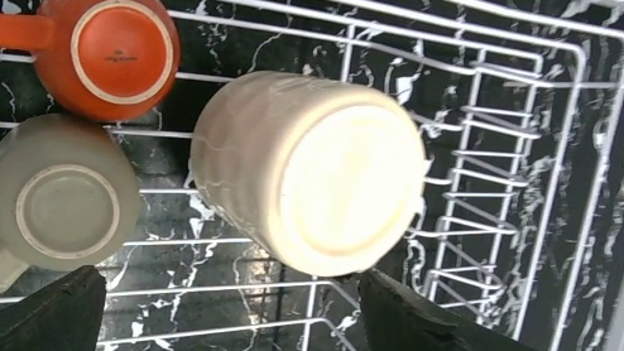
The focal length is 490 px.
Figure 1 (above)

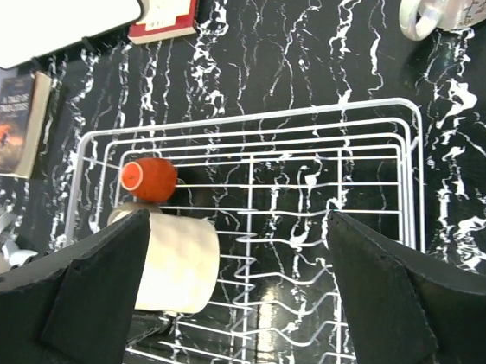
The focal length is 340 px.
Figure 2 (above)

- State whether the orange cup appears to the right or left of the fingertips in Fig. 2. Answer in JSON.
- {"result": "left"}
